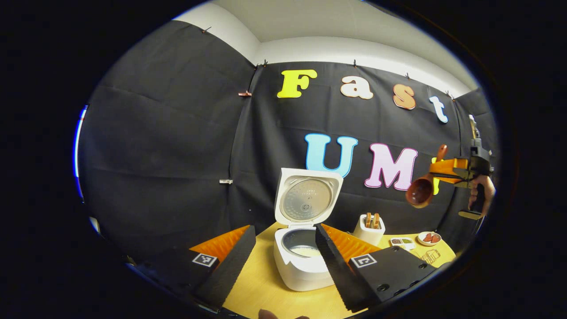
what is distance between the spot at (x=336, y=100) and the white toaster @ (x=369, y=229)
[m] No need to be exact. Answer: 0.89
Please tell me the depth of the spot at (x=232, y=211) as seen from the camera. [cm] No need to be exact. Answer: 97
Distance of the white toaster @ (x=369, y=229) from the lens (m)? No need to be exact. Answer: 0.45
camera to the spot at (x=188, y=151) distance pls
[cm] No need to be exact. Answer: 67
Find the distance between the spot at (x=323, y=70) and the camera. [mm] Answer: 883
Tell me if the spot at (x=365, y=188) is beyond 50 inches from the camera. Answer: no
